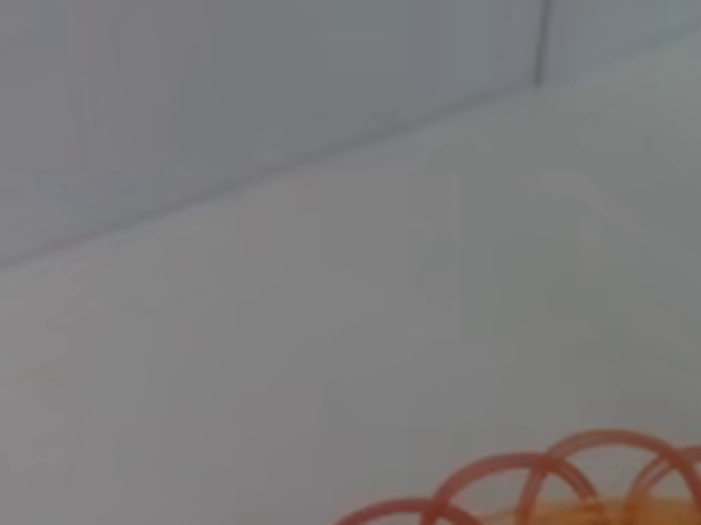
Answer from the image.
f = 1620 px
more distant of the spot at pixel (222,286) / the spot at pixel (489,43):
the spot at pixel (489,43)
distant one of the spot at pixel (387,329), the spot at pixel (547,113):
the spot at pixel (547,113)
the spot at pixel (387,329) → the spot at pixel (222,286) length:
6.1 cm
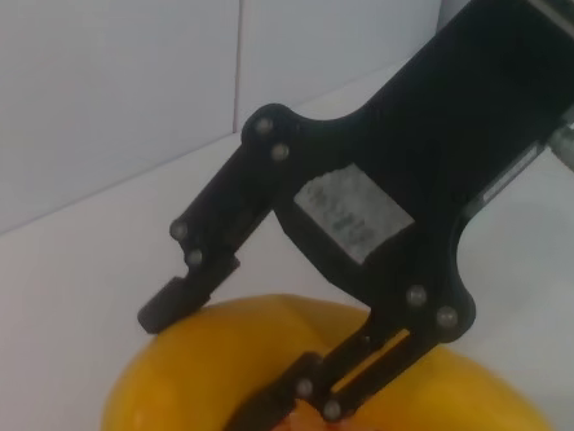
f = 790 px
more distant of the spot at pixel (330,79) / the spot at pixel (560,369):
the spot at pixel (330,79)
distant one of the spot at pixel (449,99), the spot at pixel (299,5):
the spot at pixel (299,5)
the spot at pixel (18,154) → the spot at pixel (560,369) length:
35.0 cm
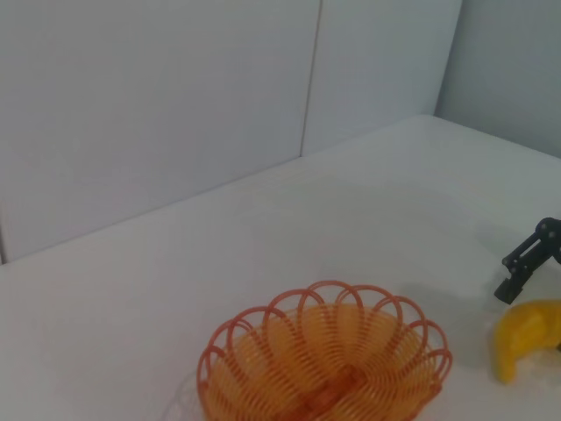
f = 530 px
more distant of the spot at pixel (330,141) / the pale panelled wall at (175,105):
the spot at pixel (330,141)
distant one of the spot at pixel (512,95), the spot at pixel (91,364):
the spot at pixel (512,95)
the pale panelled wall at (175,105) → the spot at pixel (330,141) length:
29.4 cm
